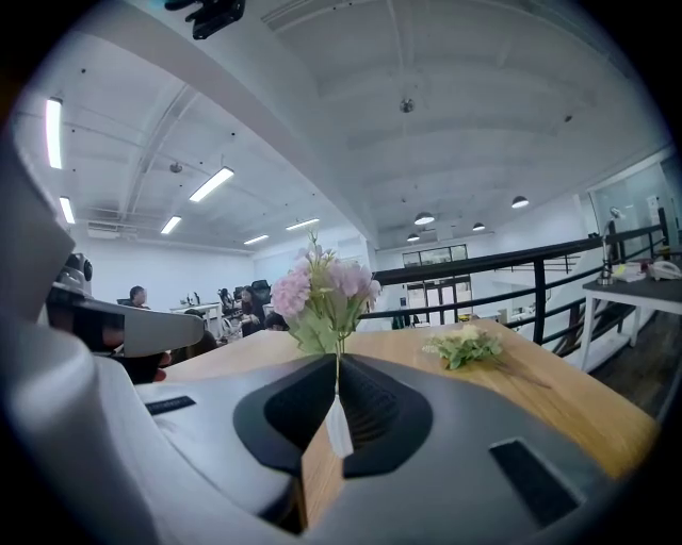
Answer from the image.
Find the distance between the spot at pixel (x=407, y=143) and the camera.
~266 cm
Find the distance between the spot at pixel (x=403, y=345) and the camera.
~52 cm
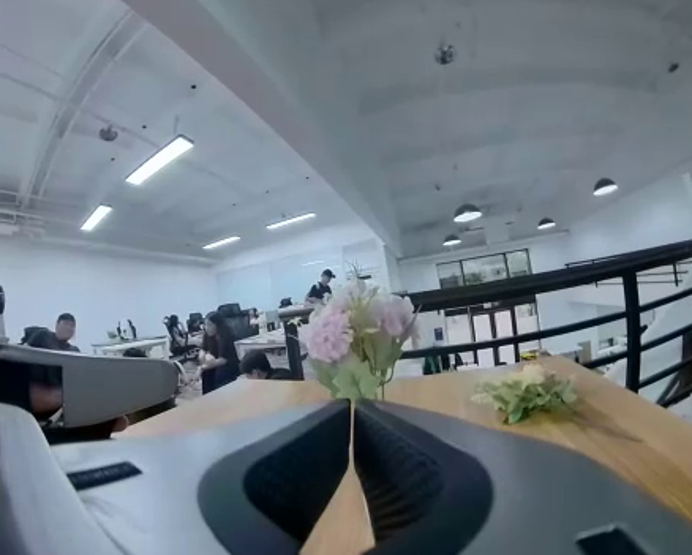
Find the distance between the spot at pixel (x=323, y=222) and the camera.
~571 cm
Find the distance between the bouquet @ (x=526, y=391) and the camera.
~37 cm
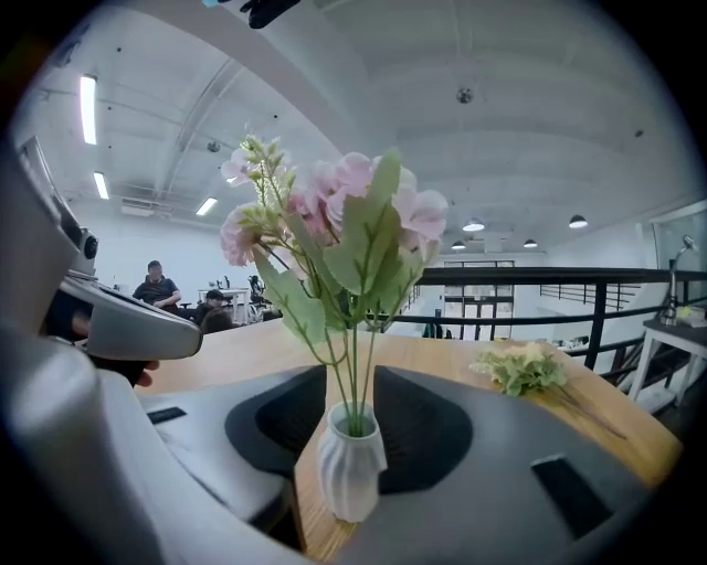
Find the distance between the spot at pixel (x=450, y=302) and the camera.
~555 cm
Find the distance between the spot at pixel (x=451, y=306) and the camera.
~552 cm
